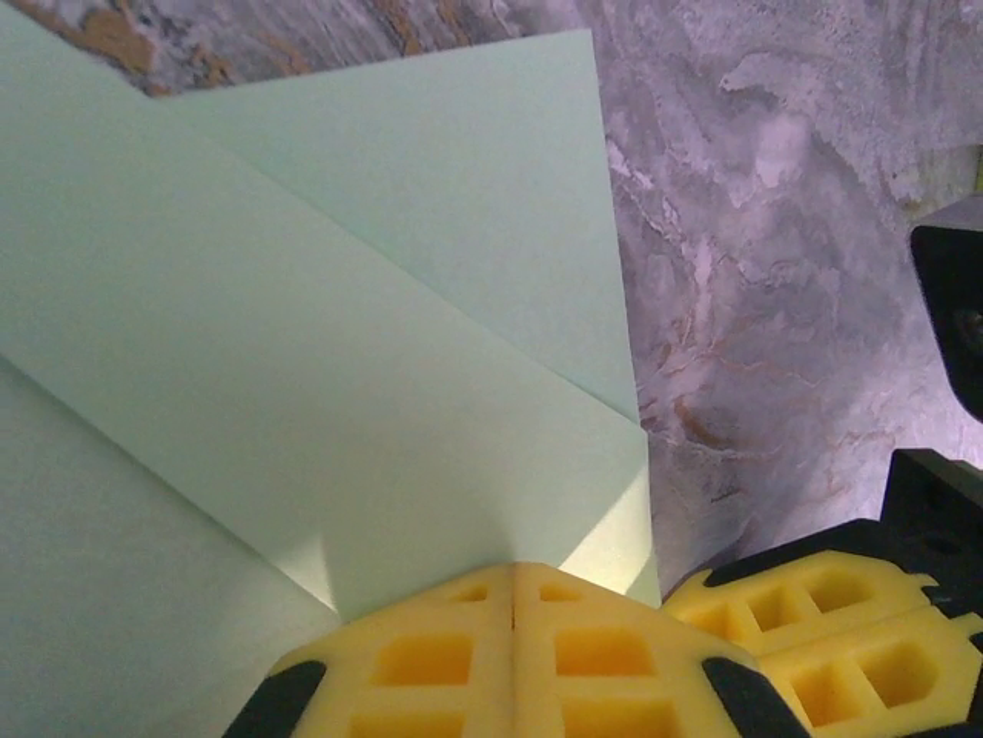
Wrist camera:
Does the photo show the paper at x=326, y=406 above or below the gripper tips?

above

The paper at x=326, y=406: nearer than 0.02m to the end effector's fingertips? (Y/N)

N

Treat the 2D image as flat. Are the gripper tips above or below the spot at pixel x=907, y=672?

above

